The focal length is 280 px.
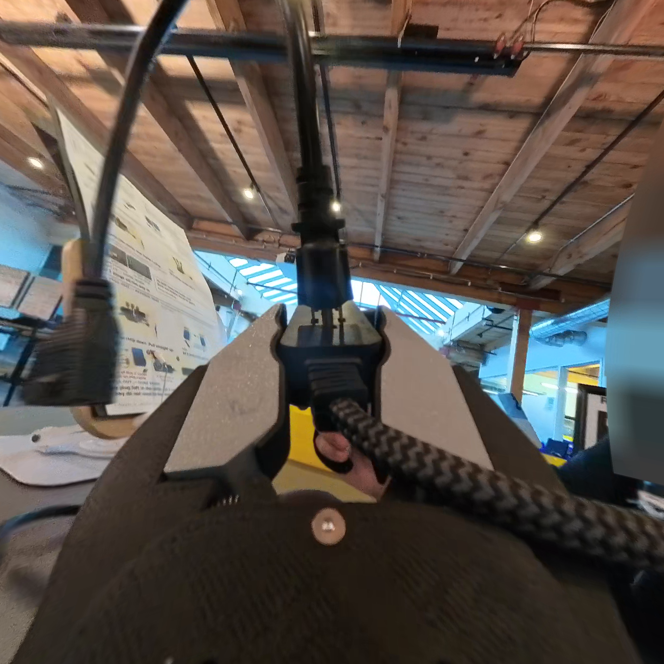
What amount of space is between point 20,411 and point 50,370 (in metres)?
0.582

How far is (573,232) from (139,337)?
14.856 feet

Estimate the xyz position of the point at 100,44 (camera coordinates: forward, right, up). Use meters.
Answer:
(2.112, -1.755, 2.177)

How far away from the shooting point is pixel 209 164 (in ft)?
12.525

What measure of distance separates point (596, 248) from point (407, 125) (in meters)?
2.513

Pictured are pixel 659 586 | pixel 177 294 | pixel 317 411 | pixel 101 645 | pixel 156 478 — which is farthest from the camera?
pixel 177 294

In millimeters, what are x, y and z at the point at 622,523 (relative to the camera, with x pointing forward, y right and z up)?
(50, 52, -34)

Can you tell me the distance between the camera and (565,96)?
1.923 m

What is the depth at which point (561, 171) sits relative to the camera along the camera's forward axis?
2666 mm

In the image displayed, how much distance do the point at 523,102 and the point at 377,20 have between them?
4.169 feet

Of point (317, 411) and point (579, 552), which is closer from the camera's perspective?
point (579, 552)

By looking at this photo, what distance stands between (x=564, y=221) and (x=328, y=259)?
4.348 m

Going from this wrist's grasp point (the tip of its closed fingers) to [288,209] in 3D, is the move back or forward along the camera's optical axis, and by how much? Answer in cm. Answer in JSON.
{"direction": "forward", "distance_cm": 421.4}

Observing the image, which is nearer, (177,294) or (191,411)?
(191,411)

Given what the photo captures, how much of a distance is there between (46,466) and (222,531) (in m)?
0.433

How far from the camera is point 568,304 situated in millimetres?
4265

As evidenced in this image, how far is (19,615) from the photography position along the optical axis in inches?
6.37

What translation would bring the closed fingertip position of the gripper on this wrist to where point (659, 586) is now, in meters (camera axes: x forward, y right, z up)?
(0.073, 0.266, -0.220)

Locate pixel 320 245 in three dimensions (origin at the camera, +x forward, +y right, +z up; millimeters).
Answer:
(106, -4, 33)

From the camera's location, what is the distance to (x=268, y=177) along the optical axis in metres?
3.792

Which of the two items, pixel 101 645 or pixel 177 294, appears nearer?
pixel 101 645

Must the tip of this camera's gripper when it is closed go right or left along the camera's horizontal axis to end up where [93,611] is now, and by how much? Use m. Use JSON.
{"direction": "left", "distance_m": 0.034}

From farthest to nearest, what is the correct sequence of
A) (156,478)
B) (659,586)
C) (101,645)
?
(659,586), (156,478), (101,645)

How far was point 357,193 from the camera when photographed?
3.681 m

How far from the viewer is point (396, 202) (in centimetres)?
364.4

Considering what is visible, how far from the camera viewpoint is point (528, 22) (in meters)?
1.771

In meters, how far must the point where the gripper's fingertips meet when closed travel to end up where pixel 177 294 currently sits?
0.410
